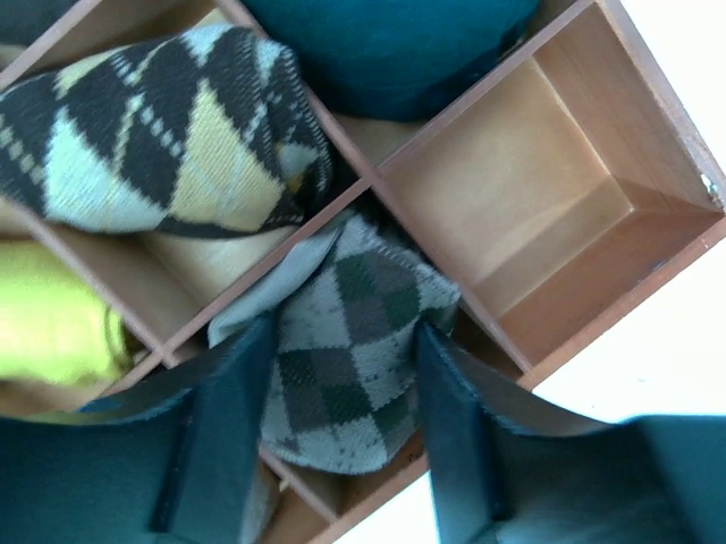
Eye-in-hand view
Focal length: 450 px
From the camera's point of view, is the spot at pixel (120, 79) or the box @ (635, 261) farther away?
[A] the box @ (635, 261)
[B] the spot at pixel (120, 79)
Answer: A
how far the box @ (635, 261) from the tan-and-dark-brown argyle sock @ (171, 136)
[A] 22 millimeters
[B] 79 millimeters
[C] 151 millimeters
[D] 42 millimeters
Answer: C
How far is the spot at pixel (528, 383) beyond the spot at pixel (219, 356) as seen from the camera?
[A] 40 millimeters
[B] 57 millimeters
[C] 80 millimeters
Answer: A
In this picture, how far from the camera is the tan-and-dark-brown argyle sock @ (171, 136)?
[A] 183 millimeters
[B] 111 millimeters
[C] 302 millimeters
[D] 497 millimeters
Answer: B
For the log: distance between the spot at pixel (528, 383) and the spot at pixel (281, 376)?
[A] 834 millimeters
[B] 79 millimeters
[C] 174 millimeters
[D] 381 millimeters
Answer: B
Please compute the straight-line distance between the spot at pixel (120, 79) and the spot at pixel (219, 356).
[A] 113 millimeters
[B] 177 millimeters
[C] 72 millimeters
Answer: C
So how far away from us is the spot at pixel (268, 330) in this picture?
[A] 71 millimeters
[B] 37 millimeters
[C] 134 millimeters
Answer: C
